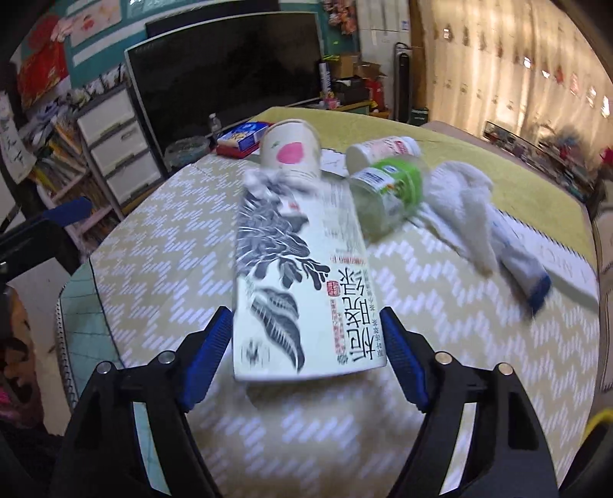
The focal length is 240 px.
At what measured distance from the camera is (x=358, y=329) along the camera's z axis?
104mm

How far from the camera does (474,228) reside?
0.162m

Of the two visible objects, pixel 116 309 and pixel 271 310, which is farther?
pixel 116 309

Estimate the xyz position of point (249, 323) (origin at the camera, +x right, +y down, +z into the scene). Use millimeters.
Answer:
(-23, 30, 94)

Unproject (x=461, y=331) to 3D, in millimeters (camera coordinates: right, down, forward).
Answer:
(111, 56, 132)

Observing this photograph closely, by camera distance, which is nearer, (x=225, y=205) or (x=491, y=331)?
(x=491, y=331)

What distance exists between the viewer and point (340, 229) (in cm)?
14.2

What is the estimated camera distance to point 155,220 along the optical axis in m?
0.268

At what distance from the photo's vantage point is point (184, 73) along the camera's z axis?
1024 mm

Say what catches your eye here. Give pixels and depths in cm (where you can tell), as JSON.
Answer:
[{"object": "white tea bottle", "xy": [302, 276], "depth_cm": 11.3}, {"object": "small white bottle", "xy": [382, 149], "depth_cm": 22.0}, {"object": "blue cap", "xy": [524, 268]}, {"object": "crumpled white tissue", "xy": [463, 199], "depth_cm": 17.9}, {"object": "green-labelled bottle", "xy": [390, 188], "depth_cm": 17.1}]

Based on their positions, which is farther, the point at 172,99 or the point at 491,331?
the point at 172,99

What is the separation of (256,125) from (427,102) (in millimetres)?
2695

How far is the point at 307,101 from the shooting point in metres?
1.731

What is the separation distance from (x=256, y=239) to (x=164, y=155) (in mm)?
1482

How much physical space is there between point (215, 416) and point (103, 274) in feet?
0.757

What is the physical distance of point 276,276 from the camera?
0.354ft

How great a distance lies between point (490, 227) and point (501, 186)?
0.117 m

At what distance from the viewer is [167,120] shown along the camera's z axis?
44.54 inches
